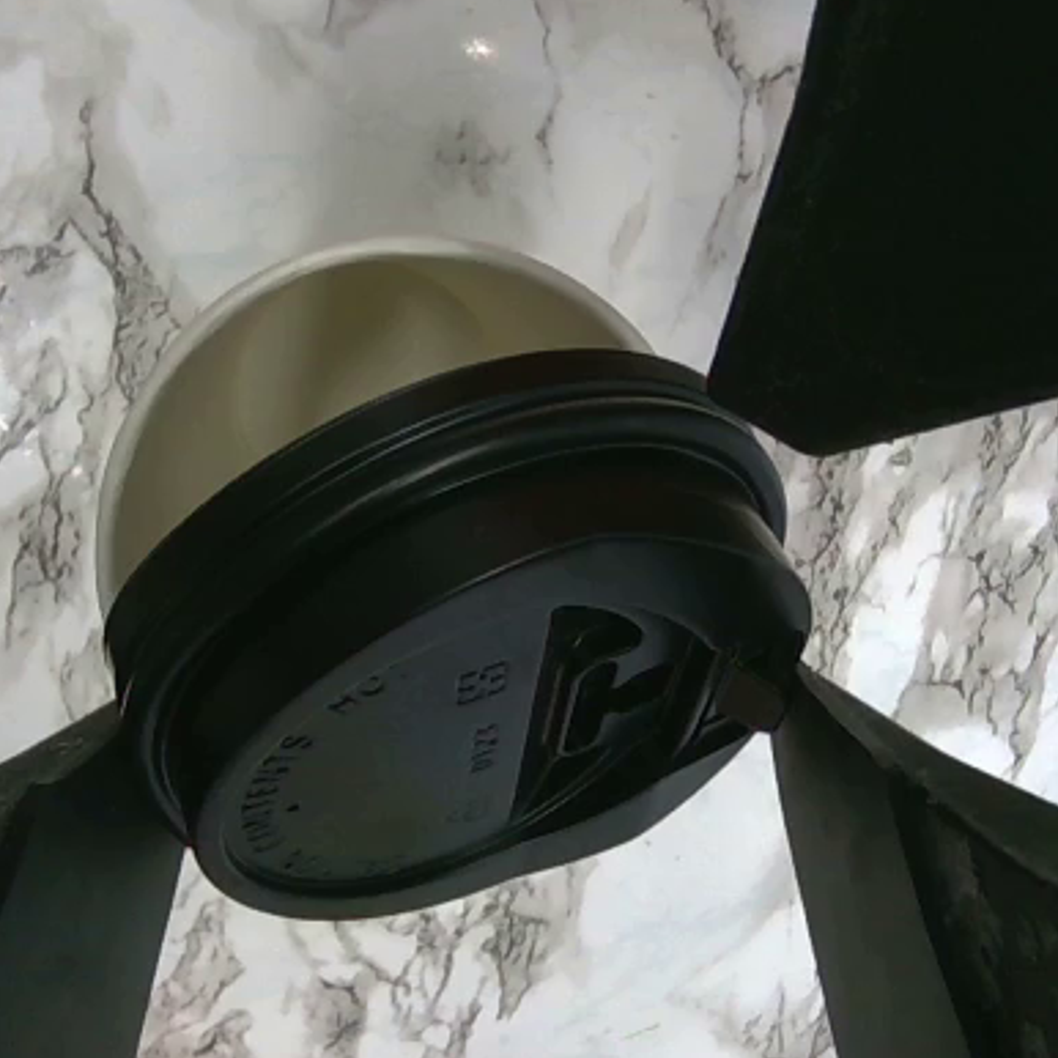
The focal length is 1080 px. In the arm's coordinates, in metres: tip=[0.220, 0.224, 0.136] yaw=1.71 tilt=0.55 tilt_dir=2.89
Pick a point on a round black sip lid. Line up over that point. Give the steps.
Round black sip lid: at (426, 664)
Going straight down, the gripper lands at: (484, 696)
Gap right in the picture ≈ -0.012 m
Gap up in the picture ≈ 0.022 m
Picture right, in the arm's axes = (cos(yaw), sin(yaw)) = (cos(1.71), sin(1.71)) = (-0.139, 0.990)
Picture up, in the arm's axes = (-sin(yaw), cos(yaw)) = (-0.990, -0.139)
Move = gap right × picture right + gap up × picture up = -0.012 × (-0.139, 0.990) + 0.022 × (-0.990, -0.139) = (-0.020, -0.015) m
Goal = tip + move = (0.220, 0.224) + (-0.020, -0.015) = (0.200, 0.209) m
Distance to move = √((-0.020)² + (-0.015)²) = 0.025 m
Already lined up (within 0.02 m)? 0.025 ≥ 0.02, so no
